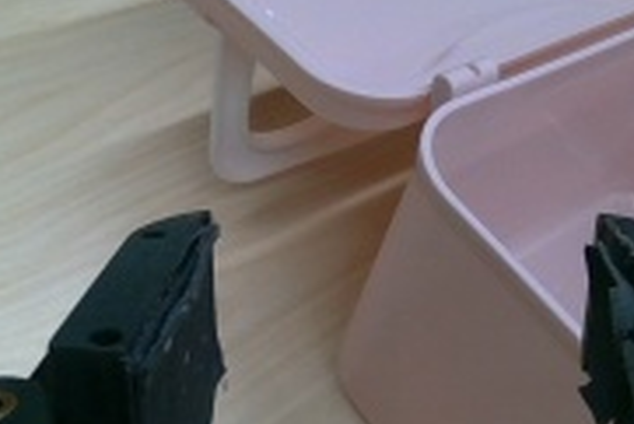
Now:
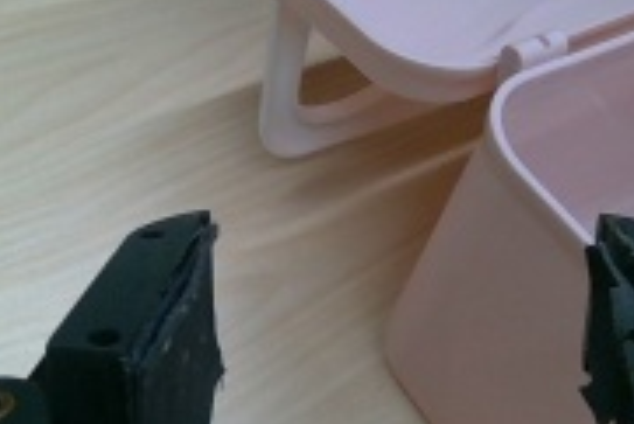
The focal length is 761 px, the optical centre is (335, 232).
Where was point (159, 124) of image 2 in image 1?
[113, 153]
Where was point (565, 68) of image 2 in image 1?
[496, 95]
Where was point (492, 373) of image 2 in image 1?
[436, 393]
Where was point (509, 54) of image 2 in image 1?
[441, 83]
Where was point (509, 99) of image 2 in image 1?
[440, 128]
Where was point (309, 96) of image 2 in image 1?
[257, 123]
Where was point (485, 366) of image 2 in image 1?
[430, 386]
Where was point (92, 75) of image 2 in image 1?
[47, 106]
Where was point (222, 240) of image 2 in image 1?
hidden
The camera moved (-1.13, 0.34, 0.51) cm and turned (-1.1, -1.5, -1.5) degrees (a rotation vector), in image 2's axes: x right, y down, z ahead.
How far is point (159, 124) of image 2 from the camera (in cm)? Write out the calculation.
Same point in image 1: (113, 153)
Lens distortion: small
Without the rotation = (113, 153) rotated by (1.1, 1.5, 1.5) degrees = (136, 133)
Shift in x = 136 - 159 = -23 px
Pixels from centre = 136 - 335 = -199 px
Depth = (focal length · move right - pixels from centre · move ahead) / shift = (761 · (-1.13) - (-199) · 0.51) / (-23) = (-859.93 - (-101.49)) / (-23) = -758.44 / (-23) = 33.0 cm
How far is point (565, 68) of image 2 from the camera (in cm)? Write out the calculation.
Same point in image 1: (496, 95)
Lens distortion: small
Without the rotation = (496, 95) rotated by (1.1, 1.5, 1.5) degrees = (521, 84)
Shift in x = 521 - 565 = -44 px
Pixels from centre = 521 - 335 = 186 px
Depth = (focal length · move right - pixels from centre · move ahead) / shift = (761 · (-1.13) - 186 · 0.51) / (-44) = (-859.93 - 94.86) / (-44) = -954.79 / (-44) = 21.7 cm
